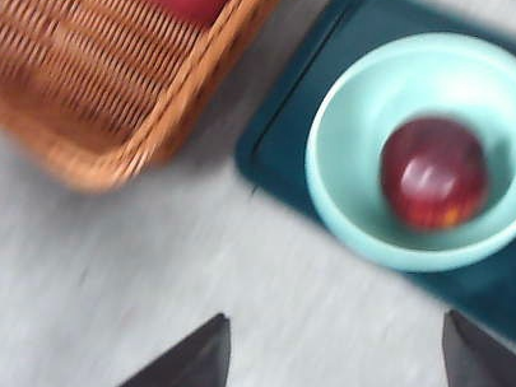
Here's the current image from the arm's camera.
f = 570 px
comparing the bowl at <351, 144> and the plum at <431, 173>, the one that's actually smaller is the plum.
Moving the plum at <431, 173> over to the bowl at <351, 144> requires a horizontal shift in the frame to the left.
